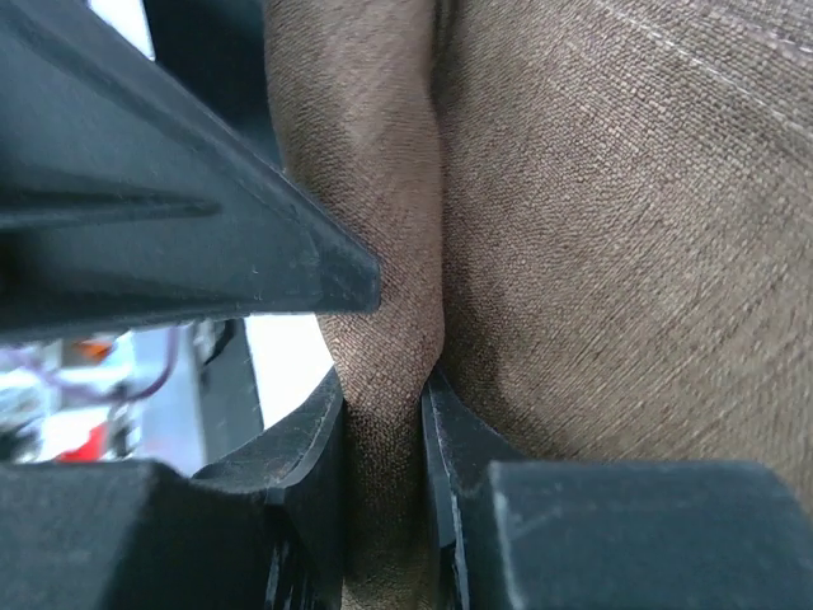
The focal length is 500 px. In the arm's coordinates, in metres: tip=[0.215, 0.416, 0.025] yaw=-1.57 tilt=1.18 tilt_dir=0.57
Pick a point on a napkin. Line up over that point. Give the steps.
Napkin: at (381, 420)
Going straight down, the gripper lands at: (411, 371)
Offset right in the picture: about 0.031 m (measured in the arm's xy plane; from this camera angle, the point appears left of the landing spot)
Offset up in the picture: about -0.006 m
Picture right, in the arm's axes = (cos(yaw), sin(yaw)) = (cos(-1.57), sin(-1.57)) = (0.001, -1.000)
Picture up, in the arm's axes = (-sin(yaw), cos(yaw)) = (1.000, 0.001)
Move = offset right * picture right + offset up * picture up = 0.031 * (0.001, -1.000) + (-0.006) * (1.000, 0.001) = (-0.006, -0.031) m
Goal = tip + move = (0.215, 0.416) + (-0.006, -0.031) = (0.209, 0.385) m
Length of the move = sqrt((-0.006)^2 + (-0.031)^2) = 0.032 m
Lined up before the move (within 0.02 m)? 0.032 >= 0.02, so no
